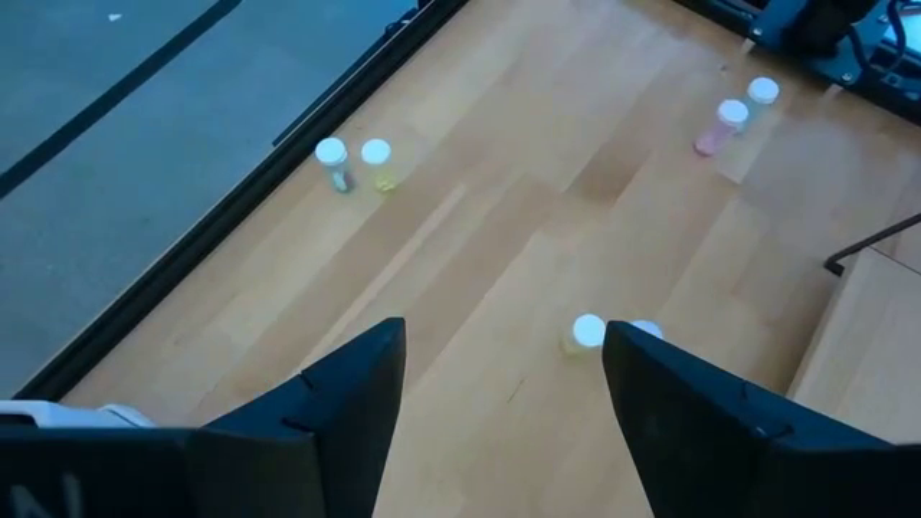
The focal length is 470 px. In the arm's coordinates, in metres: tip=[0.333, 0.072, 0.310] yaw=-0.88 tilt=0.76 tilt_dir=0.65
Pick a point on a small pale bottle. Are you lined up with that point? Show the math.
Small pale bottle: pixel (376, 150)
Going straight down, the gripper lands at: (463, 433)
Offset right in the image ≈ -0.084 m
Offset up in the image ≈ 0.242 m
Image right, in the arm's axes = (cos(yaw), sin(yaw)) = (cos(-0.88), sin(-0.88)) = (0.637, -0.771)
Image up, in the arm's axes = (-sin(yaw), cos(yaw)) = (0.771, 0.637)
Move = offset right * image right + offset up * image up = -0.084 * (0.637, -0.771) + 0.242 * (0.771, 0.637) = (0.133, 0.219) m
Goal = tip + move = (0.333, 0.072) + (0.133, 0.219) = (0.466, 0.291) m
Length of the move = sqrt(0.133^2 + 0.219^2) = 0.256 m
Lined up (within 0.02 m)? 0.256 >= 0.02, so no
